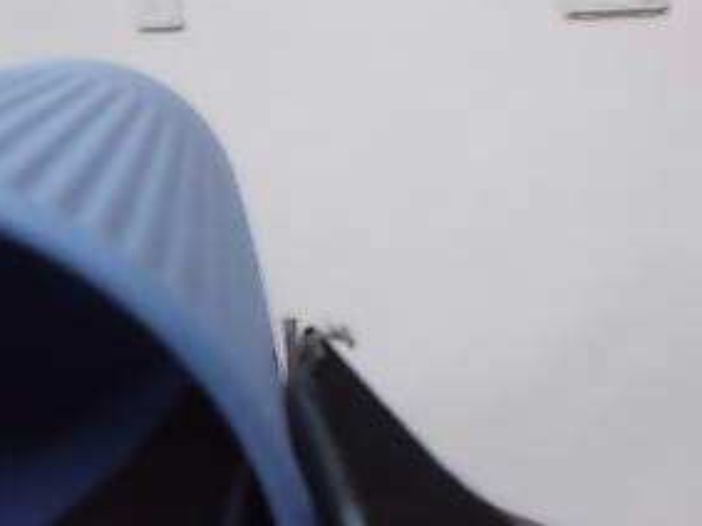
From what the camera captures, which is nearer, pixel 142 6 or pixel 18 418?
pixel 18 418

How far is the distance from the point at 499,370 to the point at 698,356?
196 mm

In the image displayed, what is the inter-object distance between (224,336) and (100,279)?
0.041ft

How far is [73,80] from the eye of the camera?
0.500 ft

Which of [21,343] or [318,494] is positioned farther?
[21,343]

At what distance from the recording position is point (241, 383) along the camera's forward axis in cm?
9.0

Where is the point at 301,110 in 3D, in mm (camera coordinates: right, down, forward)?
(-48, -148, 1076)

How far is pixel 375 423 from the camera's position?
0.109 metres

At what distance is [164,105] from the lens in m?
0.165

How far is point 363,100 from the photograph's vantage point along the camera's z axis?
102.3 cm

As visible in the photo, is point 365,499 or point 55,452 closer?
point 365,499

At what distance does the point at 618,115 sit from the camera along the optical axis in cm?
86.6

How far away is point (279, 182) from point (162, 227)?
1032 millimetres

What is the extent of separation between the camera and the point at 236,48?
109.9 centimetres

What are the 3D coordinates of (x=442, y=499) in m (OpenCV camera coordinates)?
(0.007, 0.019, 0.095)

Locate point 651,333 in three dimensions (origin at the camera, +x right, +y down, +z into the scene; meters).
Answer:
(0.238, 0.055, 0.917)

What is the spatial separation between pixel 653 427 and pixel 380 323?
285 mm

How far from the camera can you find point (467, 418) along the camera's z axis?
1.082 metres

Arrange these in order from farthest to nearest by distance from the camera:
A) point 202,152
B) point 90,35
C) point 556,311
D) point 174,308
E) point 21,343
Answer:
1. point 90,35
2. point 556,311
3. point 21,343
4. point 202,152
5. point 174,308

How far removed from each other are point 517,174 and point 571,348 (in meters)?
0.155

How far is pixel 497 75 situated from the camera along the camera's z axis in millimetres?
923

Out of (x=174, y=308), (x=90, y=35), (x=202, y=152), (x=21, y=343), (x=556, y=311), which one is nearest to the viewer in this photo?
(x=174, y=308)

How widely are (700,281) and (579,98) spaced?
0.546ft
